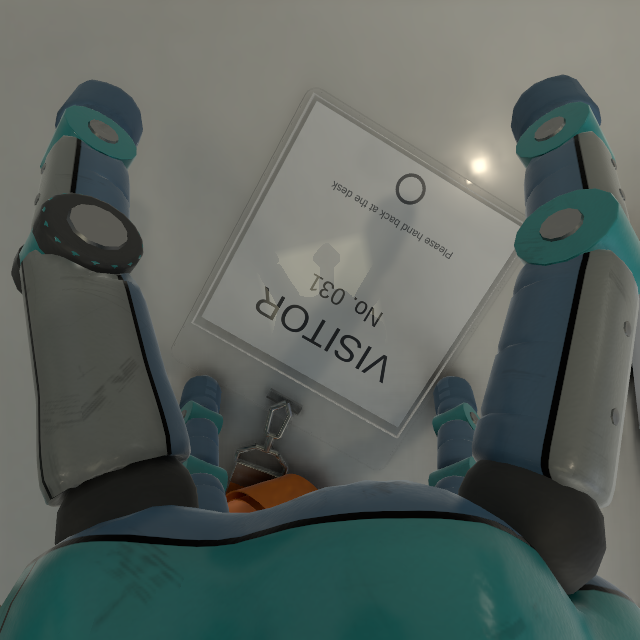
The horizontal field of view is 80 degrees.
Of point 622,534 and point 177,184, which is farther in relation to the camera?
point 622,534

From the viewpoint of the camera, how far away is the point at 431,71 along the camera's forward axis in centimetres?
14.5

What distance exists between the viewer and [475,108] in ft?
0.483

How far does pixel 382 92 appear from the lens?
14.7 centimetres

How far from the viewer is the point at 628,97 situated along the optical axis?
146 mm

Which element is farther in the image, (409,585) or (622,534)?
(622,534)

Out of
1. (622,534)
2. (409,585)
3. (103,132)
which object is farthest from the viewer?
(622,534)

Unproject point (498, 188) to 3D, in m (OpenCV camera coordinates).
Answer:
(0.072, -0.053, 0.152)

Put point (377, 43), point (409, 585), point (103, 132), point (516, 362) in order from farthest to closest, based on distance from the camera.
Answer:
point (377, 43) > point (103, 132) > point (516, 362) > point (409, 585)

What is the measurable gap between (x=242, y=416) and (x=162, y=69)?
14.5 cm

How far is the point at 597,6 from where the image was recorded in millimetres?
141

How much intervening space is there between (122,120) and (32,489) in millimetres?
179

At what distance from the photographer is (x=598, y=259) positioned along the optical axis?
5.2 cm

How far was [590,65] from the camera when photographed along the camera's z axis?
0.473 ft

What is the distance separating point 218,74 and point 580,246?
0.147 meters

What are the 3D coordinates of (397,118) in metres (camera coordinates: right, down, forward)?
(0.030, -0.079, 0.148)

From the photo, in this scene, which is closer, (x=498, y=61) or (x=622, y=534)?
(x=498, y=61)

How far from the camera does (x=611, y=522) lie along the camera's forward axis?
0.174m

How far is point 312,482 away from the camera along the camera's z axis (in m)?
0.173

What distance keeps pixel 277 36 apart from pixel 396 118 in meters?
0.055

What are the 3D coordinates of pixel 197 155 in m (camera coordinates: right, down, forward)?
(-0.049, -0.066, 0.152)

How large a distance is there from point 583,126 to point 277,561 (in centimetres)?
8.4
